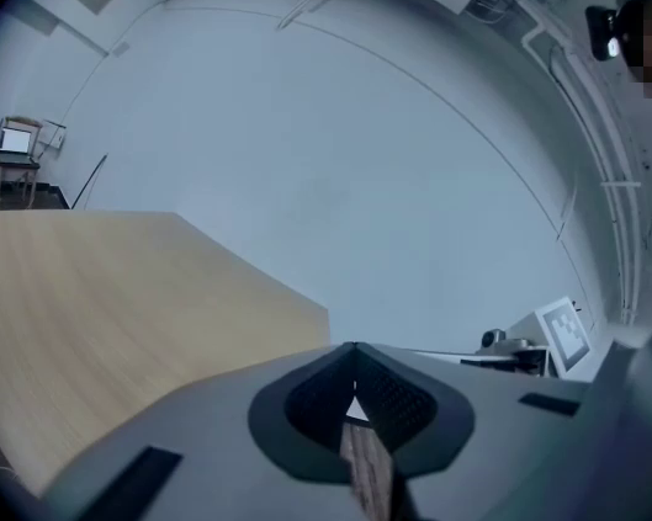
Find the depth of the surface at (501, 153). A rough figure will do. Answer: About 0.79 m.
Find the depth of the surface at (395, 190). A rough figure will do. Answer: About 0.85 m.
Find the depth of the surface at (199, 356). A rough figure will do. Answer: About 0.35 m.
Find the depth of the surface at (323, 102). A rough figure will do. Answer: About 0.80 m.
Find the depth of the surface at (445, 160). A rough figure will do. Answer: About 0.82 m.
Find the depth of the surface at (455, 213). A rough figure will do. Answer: About 0.86 m.
